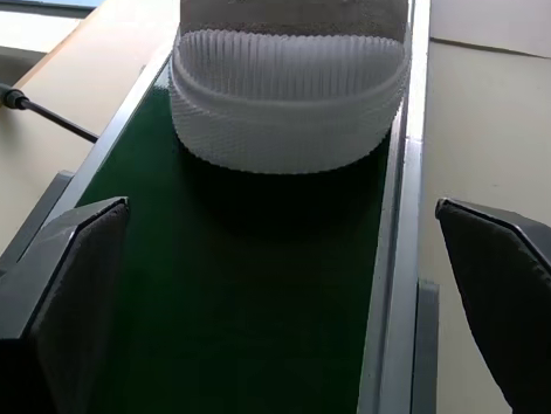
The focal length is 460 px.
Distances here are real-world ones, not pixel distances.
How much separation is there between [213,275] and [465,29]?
24.8cm

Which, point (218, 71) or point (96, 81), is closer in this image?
point (218, 71)

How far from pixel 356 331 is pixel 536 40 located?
0.829 ft

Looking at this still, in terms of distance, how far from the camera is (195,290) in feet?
0.38

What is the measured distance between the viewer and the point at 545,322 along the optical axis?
70 mm

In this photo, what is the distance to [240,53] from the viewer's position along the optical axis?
0.11m

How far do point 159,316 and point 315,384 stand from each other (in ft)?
0.13

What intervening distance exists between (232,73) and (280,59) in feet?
0.04

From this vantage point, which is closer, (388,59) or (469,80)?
(388,59)

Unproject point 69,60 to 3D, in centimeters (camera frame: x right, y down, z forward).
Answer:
(-11.7, -8.4, 25.2)

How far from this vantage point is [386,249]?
0.12m

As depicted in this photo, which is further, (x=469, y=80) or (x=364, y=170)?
(x=469, y=80)

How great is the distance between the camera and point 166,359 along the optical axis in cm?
10.6

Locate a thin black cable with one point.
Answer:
(36, 111)

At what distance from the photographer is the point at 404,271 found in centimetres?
11.8

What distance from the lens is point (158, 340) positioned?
0.356 ft

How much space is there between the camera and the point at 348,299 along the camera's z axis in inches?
4.62

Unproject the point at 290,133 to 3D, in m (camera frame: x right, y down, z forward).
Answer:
(0.004, -0.019, 0.118)
